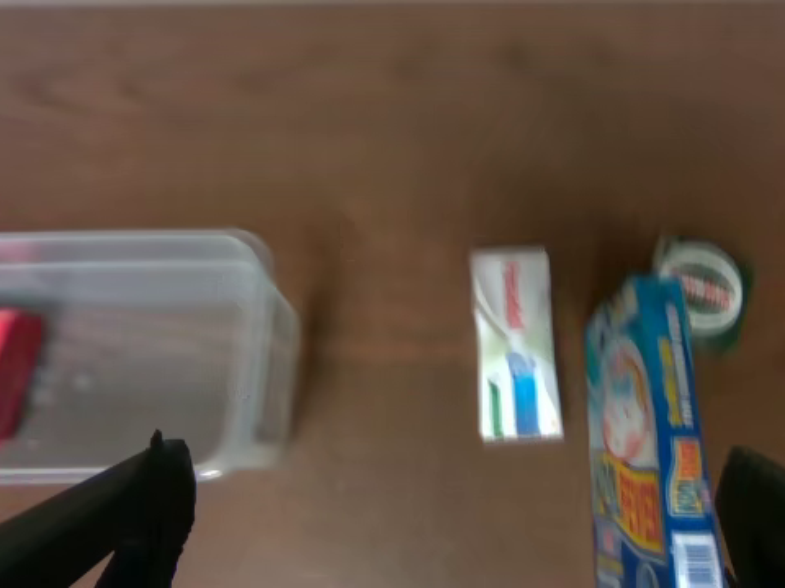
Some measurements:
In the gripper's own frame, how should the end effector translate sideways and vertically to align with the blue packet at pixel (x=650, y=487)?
You'd move 9.0 centimetres to the right and 11.3 centimetres down.
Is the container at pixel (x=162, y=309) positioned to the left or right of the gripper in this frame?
It's left for the container at pixel (x=162, y=309).
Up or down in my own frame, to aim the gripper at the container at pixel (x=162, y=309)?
To aim directly at the container at pixel (x=162, y=309), the end effector must shift, in its own frame, down.
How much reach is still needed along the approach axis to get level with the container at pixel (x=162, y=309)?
Around 26.8 centimetres to go.
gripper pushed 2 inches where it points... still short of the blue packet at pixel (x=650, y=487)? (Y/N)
Y.
